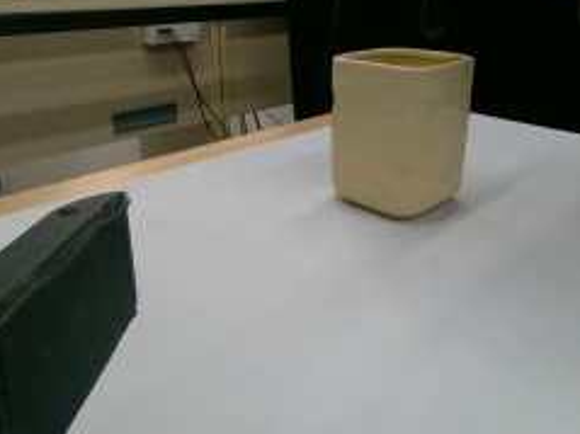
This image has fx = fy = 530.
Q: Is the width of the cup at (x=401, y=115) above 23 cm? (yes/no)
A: No
